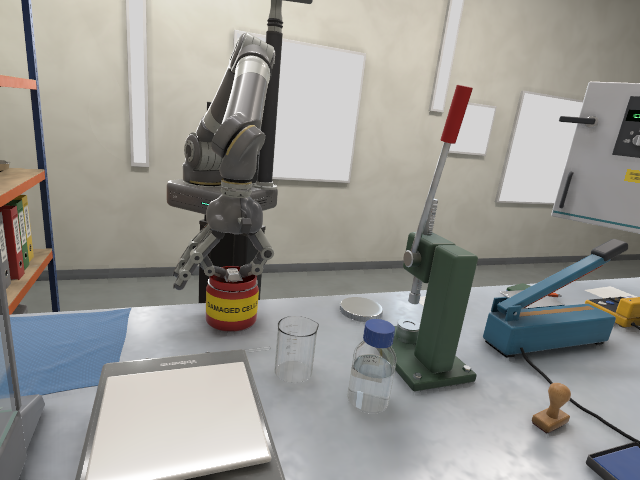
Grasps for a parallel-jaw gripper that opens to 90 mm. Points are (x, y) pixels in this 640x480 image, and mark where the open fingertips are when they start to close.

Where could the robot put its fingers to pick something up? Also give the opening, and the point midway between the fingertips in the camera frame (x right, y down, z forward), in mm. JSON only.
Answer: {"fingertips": [[273, 348], [319, 350]], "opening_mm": 78, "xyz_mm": [-40, 188, 681]}

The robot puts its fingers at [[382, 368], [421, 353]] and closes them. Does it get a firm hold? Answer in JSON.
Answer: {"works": false, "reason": "misses"}

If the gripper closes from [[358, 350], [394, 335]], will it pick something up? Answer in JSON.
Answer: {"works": true}

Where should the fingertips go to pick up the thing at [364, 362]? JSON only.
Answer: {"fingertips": [[355, 341], [398, 350]]}

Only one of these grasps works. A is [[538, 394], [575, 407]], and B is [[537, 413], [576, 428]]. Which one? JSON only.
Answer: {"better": "A", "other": "misses"}

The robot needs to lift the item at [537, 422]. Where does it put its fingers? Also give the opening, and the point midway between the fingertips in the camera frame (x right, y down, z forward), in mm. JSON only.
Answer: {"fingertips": [[542, 391], [573, 411]], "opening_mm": 52, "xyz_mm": [388, 263, 652]}

